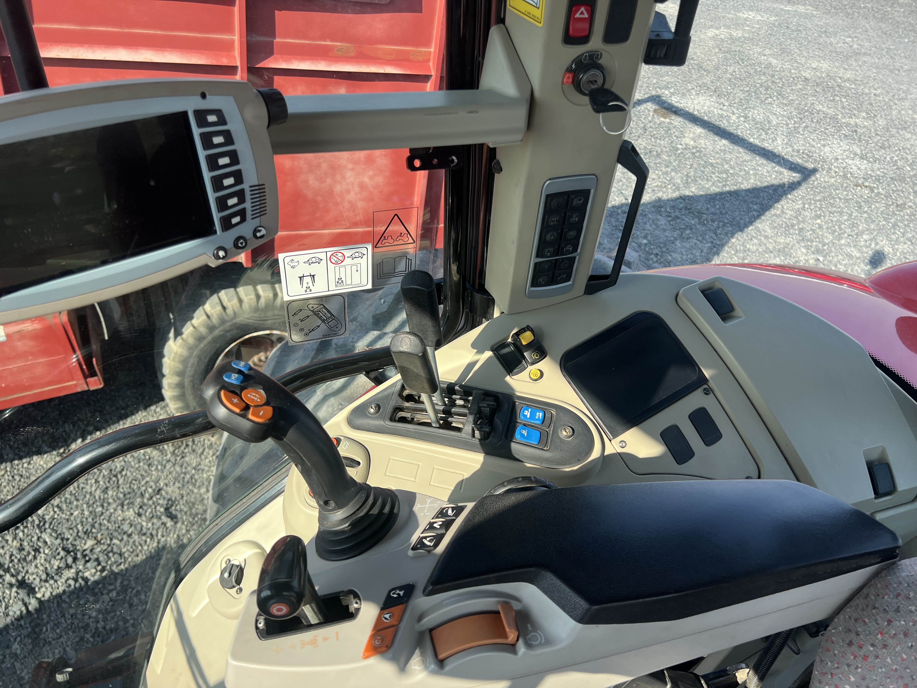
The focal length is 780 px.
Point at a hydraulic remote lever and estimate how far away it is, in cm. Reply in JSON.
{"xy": [307, 452], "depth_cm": 58.3}
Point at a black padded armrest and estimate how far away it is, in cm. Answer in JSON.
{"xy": [658, 546], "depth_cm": 59.8}
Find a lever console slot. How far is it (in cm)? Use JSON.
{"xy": [481, 424], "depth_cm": 80.3}
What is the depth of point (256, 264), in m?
0.749
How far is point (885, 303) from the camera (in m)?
1.002
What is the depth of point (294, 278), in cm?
71.8
